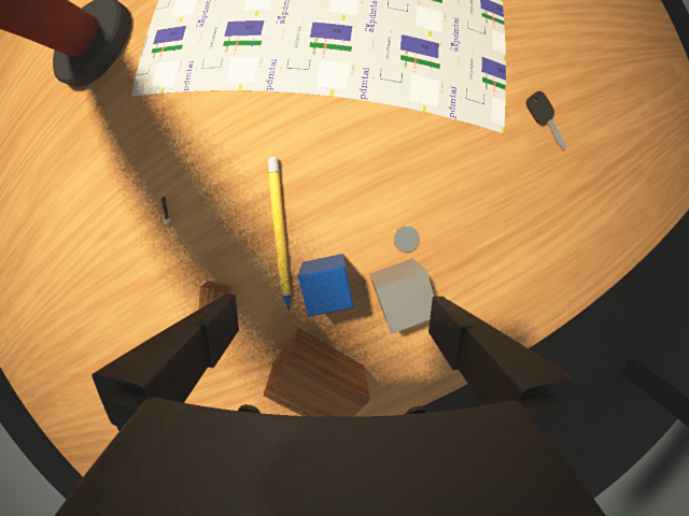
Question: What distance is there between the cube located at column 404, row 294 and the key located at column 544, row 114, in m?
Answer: 0.191

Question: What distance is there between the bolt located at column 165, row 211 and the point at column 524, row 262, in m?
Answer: 0.286

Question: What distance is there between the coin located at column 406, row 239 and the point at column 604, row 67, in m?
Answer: 0.293

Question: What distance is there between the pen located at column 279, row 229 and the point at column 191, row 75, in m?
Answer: 0.139

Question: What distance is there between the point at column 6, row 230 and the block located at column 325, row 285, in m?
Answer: 0.381

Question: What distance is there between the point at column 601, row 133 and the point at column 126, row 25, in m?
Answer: 0.443

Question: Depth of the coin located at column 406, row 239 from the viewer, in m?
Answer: 0.209

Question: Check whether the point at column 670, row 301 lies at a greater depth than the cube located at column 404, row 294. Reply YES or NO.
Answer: YES.

